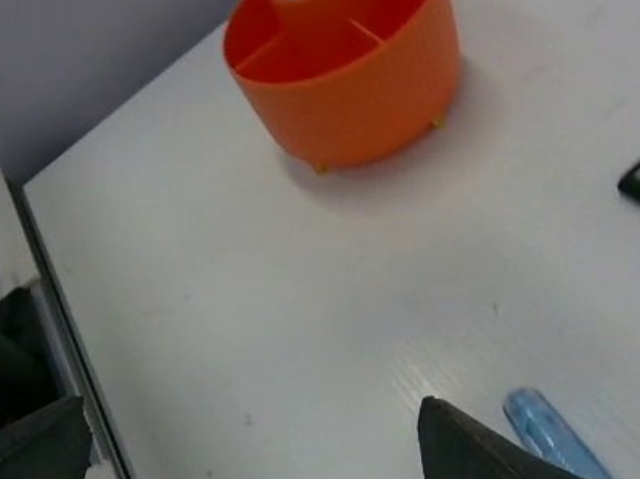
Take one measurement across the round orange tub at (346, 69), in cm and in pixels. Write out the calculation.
Actual size ≈ 15.5 cm
Edges: (225, 58), (459, 58)
Apparent size = 459 − 225 = 234 px
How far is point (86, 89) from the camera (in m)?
0.649
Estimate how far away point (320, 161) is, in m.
0.440
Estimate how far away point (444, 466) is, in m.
0.126
